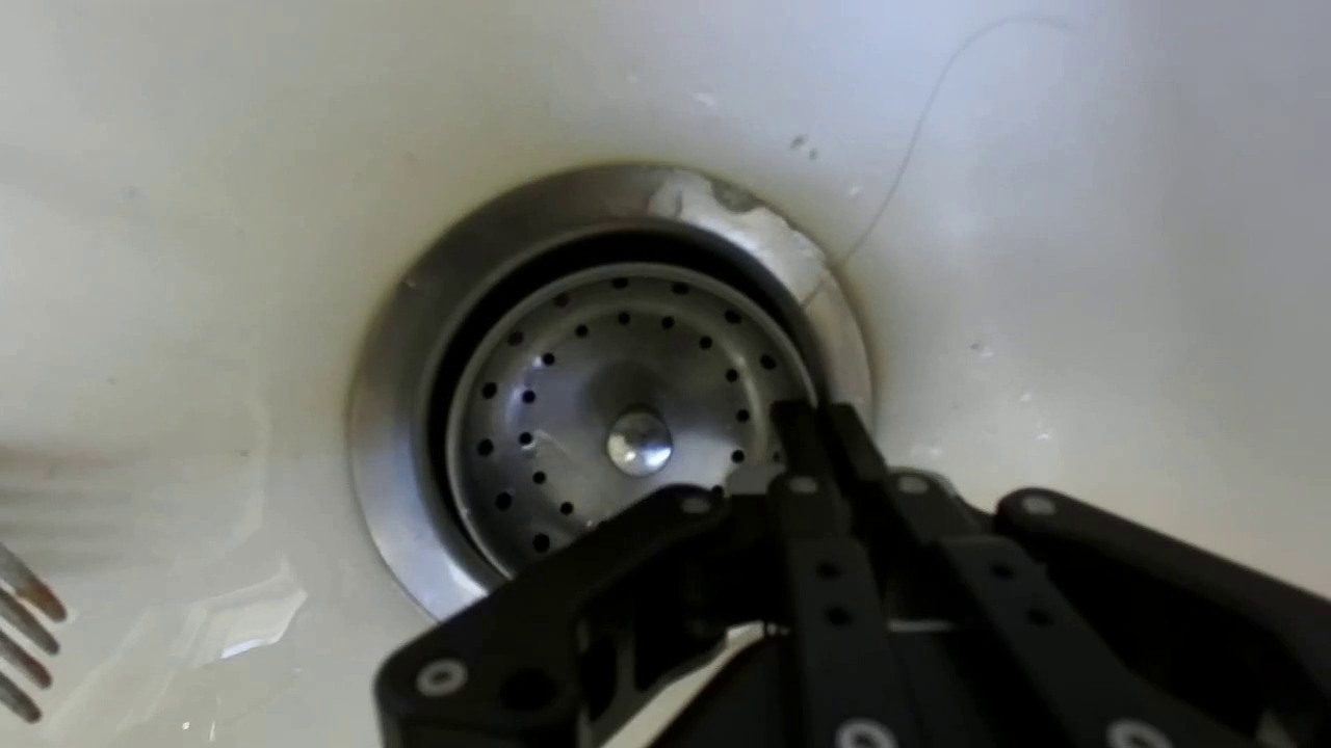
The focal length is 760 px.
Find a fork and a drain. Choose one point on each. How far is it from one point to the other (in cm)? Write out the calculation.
Fork: at (21, 585), depth: about 11.5 cm
Drain: at (621, 382), depth: about 16.0 cm
Gap in the image plane: about 9.2 cm
Depth gap = 16.0 - 11.5 = 4.5 cm
Distance = sqrt(gap in the image plane^2 + depth gap^2) = sqrt(9.2^2 + 4.5^2) = 10.2 cm
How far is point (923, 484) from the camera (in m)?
0.129
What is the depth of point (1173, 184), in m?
0.173
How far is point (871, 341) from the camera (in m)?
0.168
